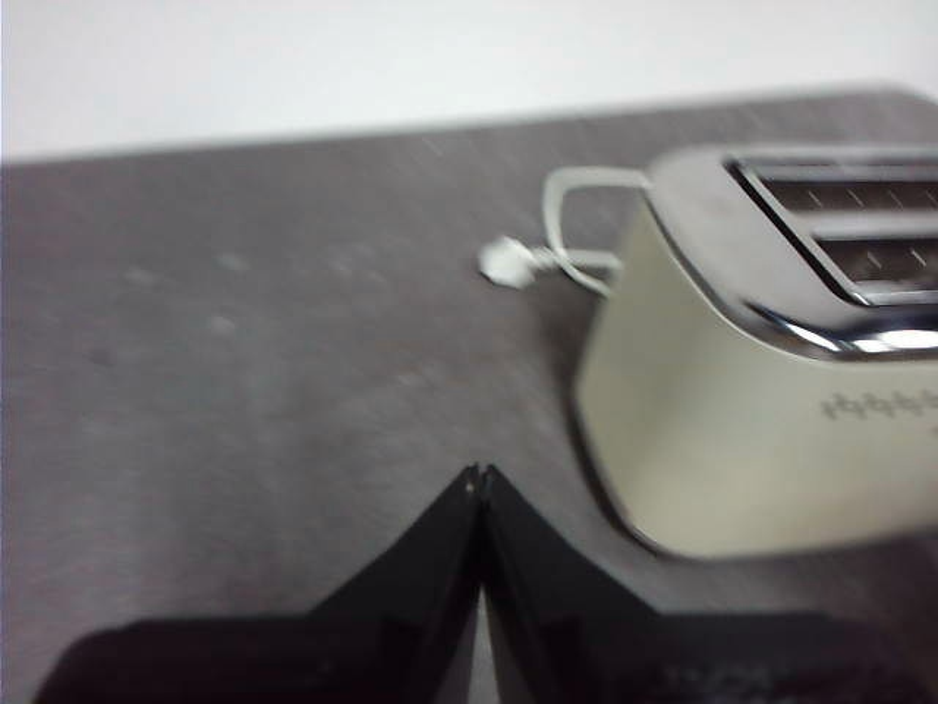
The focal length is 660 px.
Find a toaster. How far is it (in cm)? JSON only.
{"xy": [756, 389], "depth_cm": 26.7}
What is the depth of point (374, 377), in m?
0.451
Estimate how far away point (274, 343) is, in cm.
46.4
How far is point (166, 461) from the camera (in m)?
0.387
